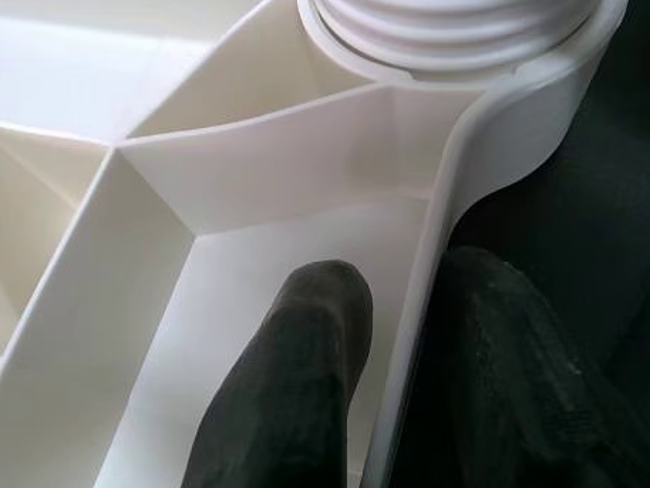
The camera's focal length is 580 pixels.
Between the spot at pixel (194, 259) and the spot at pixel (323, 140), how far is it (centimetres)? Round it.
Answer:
5 cm
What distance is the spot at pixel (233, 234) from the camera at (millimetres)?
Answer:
139 mm
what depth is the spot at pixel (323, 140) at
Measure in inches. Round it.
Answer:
4 in
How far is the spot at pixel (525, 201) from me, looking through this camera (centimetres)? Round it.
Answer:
12 cm
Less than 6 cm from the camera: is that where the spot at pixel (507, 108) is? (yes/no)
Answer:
no
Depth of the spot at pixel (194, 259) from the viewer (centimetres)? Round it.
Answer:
14 cm
